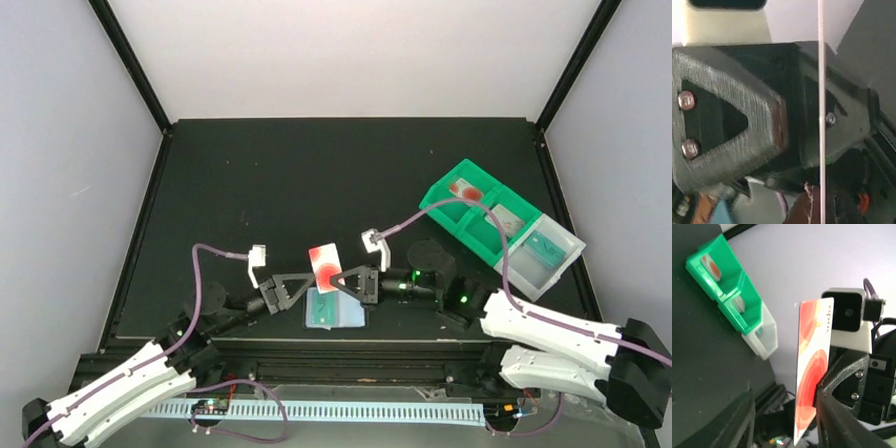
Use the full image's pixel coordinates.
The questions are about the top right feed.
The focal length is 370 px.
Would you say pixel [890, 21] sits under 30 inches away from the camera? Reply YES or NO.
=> YES
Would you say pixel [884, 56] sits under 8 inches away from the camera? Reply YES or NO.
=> NO
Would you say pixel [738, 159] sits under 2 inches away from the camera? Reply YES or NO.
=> NO
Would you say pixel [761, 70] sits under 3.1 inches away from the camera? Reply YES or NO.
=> NO
